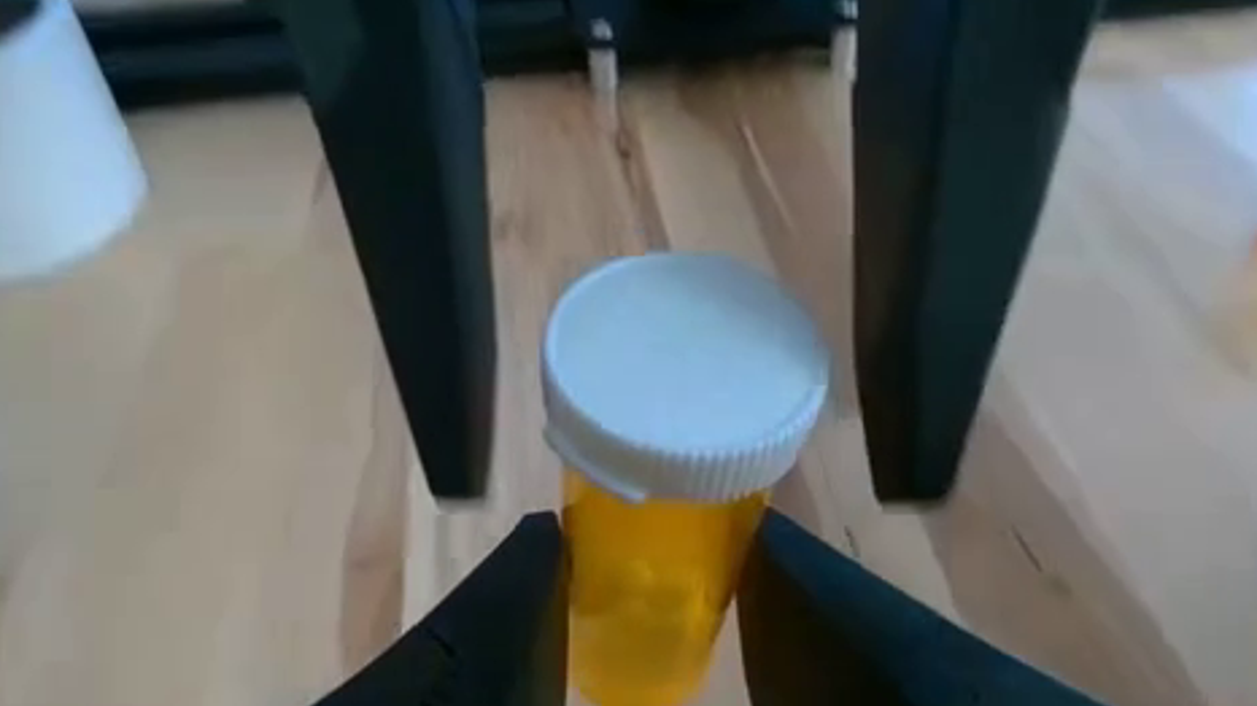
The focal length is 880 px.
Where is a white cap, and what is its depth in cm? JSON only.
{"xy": [681, 354], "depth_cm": 7.9}
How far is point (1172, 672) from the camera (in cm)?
19.0
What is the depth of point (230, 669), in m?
0.20
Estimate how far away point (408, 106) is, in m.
0.08
